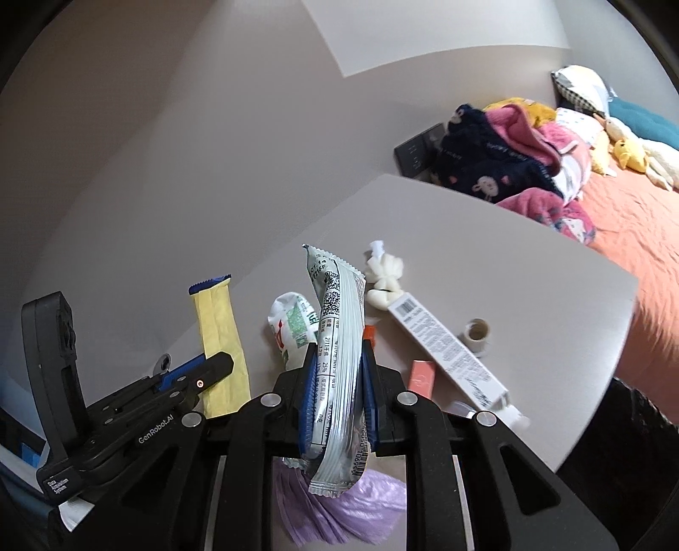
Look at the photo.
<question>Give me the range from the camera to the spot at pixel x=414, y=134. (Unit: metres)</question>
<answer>The depth is 0.49 m.</answer>
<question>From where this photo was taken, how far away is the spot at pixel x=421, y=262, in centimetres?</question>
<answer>Somewhere near 31 cm.</answer>
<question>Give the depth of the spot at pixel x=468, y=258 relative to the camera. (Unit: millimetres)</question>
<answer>284 mm from the camera.</answer>
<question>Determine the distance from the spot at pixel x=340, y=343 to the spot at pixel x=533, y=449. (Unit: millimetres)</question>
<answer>Straight line: 189 mm.</answer>
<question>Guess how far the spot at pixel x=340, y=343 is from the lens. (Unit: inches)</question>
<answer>Its depth is about 5 in.</answer>
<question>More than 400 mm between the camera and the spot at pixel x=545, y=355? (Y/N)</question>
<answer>N</answer>
